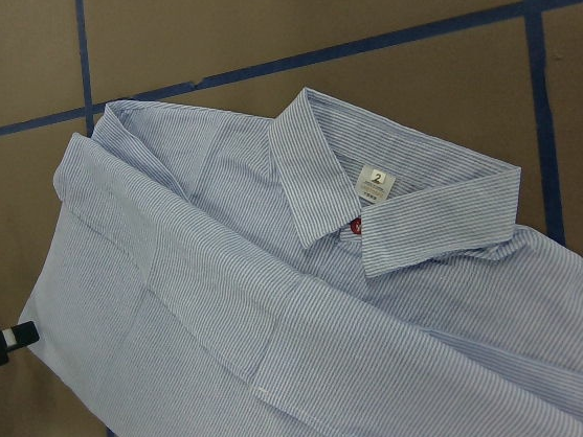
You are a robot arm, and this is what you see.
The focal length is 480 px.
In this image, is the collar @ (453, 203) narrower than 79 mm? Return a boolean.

False

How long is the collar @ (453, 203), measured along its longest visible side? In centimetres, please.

About 17.3 cm.

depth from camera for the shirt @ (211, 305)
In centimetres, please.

About 41.1 cm.

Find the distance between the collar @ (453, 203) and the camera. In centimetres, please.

About 33.3 cm.

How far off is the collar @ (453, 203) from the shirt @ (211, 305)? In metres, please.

About 0.209 m.

